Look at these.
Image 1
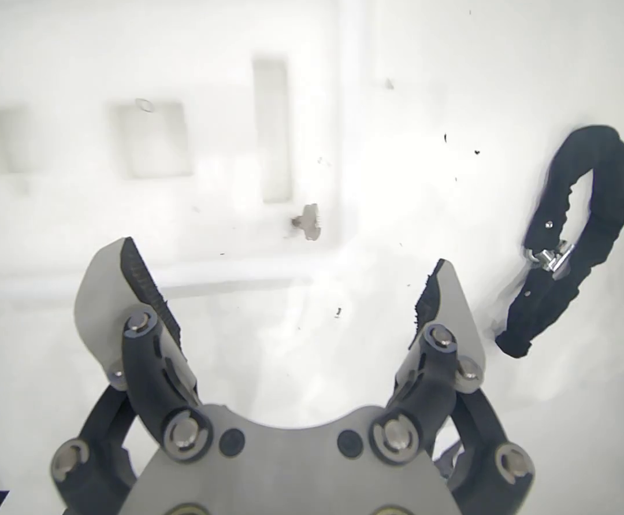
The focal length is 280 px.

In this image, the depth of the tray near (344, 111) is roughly twenty-one centimetres.
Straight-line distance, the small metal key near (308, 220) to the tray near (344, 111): nine centimetres.
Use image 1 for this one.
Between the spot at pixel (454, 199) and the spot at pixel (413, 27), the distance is fifteen centimetres.
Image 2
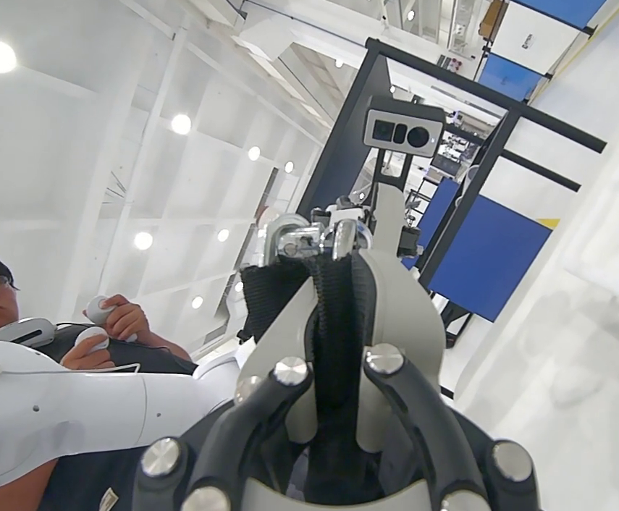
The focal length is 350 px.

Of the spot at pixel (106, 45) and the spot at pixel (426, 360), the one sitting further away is the spot at pixel (106, 45).
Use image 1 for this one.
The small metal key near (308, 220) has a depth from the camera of twenty-one centimetres.
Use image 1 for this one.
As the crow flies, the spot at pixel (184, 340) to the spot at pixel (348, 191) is twenty centimetres.
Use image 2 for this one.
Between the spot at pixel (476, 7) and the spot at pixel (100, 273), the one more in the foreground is the spot at pixel (100, 273).
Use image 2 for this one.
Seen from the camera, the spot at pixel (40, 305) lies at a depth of three hundred sixty-seven centimetres.
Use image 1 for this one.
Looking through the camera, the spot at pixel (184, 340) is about twenty-six centimetres away.
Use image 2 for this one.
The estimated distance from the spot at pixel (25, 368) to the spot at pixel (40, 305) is four hundred eight centimetres.
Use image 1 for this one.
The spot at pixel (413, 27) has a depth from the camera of twenty-one centimetres.
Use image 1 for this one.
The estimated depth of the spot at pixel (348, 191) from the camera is twenty-three centimetres.
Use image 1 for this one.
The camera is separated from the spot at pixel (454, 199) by twenty-seven centimetres.
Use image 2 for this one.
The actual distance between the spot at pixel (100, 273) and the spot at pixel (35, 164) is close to one hundred thirty-three centimetres.
